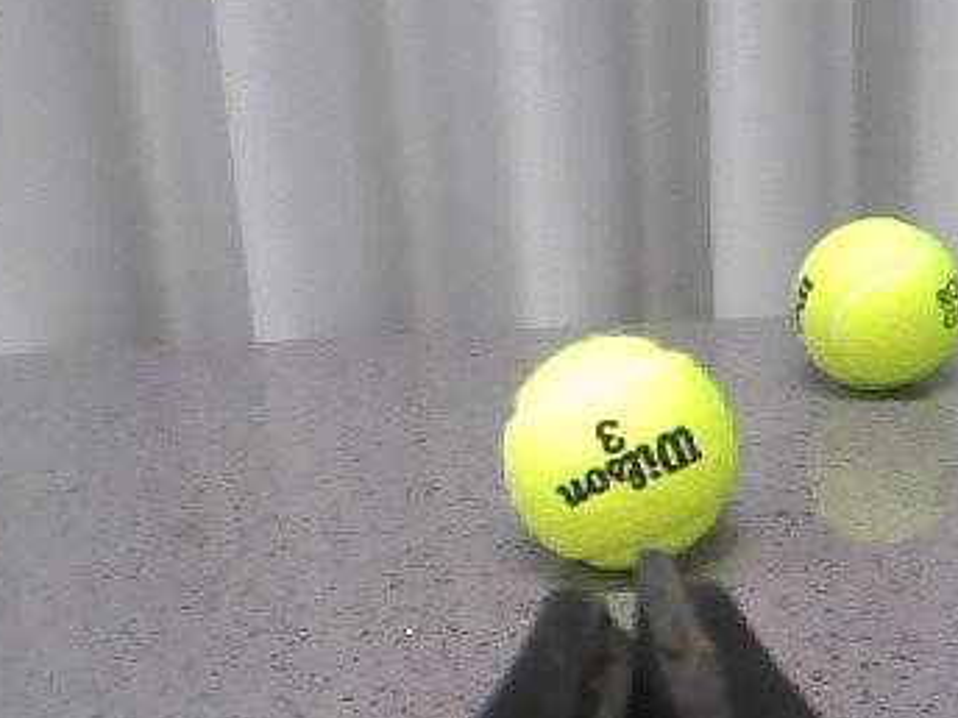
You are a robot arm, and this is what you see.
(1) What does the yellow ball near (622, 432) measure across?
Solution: Probably around 2.5 in.
